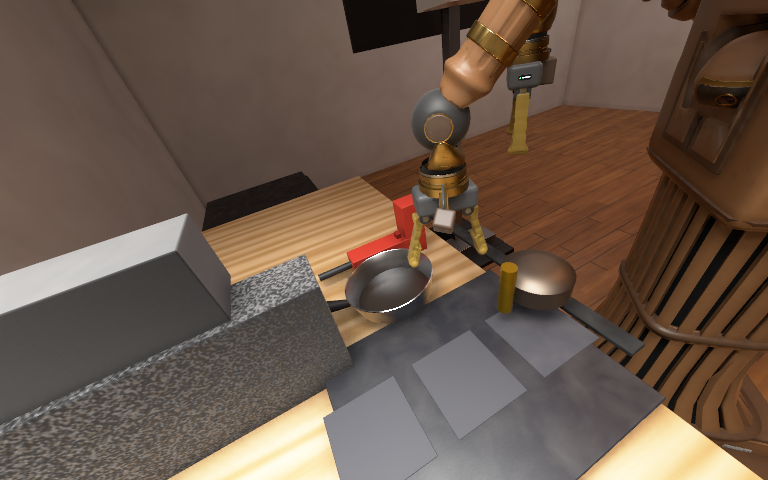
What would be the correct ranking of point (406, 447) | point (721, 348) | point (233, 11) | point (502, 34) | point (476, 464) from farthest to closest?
point (233, 11) > point (721, 348) > point (406, 447) > point (476, 464) > point (502, 34)

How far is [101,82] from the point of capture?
5.229ft

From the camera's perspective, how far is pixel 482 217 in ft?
6.573

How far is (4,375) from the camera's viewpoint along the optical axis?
228mm

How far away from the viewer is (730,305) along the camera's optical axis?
20.09 inches

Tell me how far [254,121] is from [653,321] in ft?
9.088

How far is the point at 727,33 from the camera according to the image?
441 millimetres

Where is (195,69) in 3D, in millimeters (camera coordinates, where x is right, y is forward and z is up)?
(-1433, 2059, 1296)

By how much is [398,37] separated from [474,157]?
199.4 cm

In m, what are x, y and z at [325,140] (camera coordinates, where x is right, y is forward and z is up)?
(-0.587, 2.717, 0.998)

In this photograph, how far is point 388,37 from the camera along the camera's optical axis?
3.799 ft

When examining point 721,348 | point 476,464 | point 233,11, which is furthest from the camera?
point 233,11

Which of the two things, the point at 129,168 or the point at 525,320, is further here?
the point at 129,168

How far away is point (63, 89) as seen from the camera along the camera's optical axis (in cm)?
121.0

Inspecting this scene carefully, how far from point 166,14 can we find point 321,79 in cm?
110.8

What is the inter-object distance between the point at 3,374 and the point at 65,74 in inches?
71.32

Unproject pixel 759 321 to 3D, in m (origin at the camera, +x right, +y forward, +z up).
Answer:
(0.709, 0.511, -0.154)

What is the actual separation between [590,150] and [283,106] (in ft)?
9.489

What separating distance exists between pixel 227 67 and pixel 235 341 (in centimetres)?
258.3

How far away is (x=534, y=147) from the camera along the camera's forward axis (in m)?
2.875

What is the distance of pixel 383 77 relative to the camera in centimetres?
268.5

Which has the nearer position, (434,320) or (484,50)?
(484,50)

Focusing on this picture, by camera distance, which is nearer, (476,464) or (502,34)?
(502,34)
